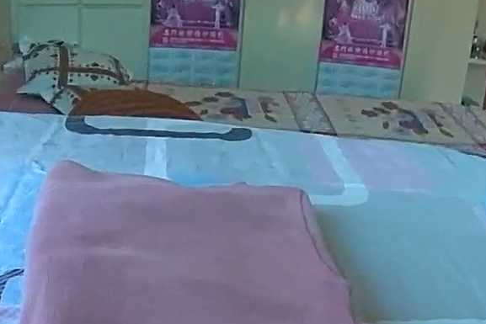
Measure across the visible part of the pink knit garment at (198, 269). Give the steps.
Actual size ≈ 26.0 cm
Endpoints: (26, 269), (336, 269)
Apparent size = 336 - 26 = 310 px
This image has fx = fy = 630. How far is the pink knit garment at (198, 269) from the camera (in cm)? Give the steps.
Depth = focal length × actual size / apparent size = 630 × 26.0 / 310 = 52.8 cm
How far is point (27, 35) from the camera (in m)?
2.523
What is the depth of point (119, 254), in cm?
54.4
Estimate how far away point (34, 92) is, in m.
1.748
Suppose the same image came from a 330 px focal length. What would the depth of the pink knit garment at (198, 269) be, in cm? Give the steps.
Depth = focal length × actual size / apparent size = 330 × 26.0 / 310 = 27.7 cm
